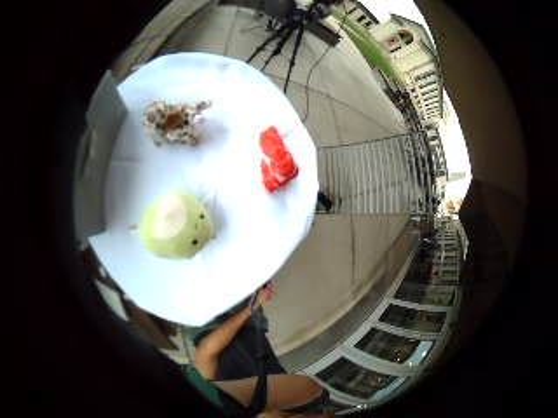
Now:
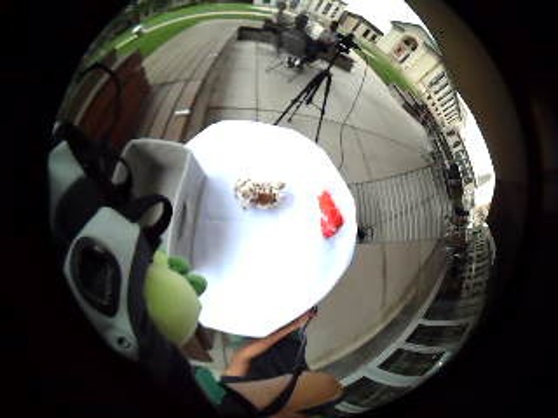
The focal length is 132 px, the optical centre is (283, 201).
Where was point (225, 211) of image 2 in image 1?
[138, 149]
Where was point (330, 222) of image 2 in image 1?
[275, 166]
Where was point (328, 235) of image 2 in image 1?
[273, 187]
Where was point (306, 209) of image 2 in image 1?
[241, 146]
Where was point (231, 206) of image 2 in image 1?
[144, 141]
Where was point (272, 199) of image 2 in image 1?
[183, 121]
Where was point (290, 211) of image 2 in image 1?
[220, 148]
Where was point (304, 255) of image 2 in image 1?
[236, 210]
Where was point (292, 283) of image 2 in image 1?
[219, 251]
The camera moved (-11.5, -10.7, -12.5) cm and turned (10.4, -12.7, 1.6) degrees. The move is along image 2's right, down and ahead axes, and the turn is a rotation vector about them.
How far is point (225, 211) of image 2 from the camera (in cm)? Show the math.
In image 1: (138, 149)
Lens distortion: too large to triangulate
Depth ≈ 40.5 cm
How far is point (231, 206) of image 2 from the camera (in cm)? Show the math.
In image 1: (144, 141)
Lens distortion: too large to triangulate
Depth ≈ 41.2 cm
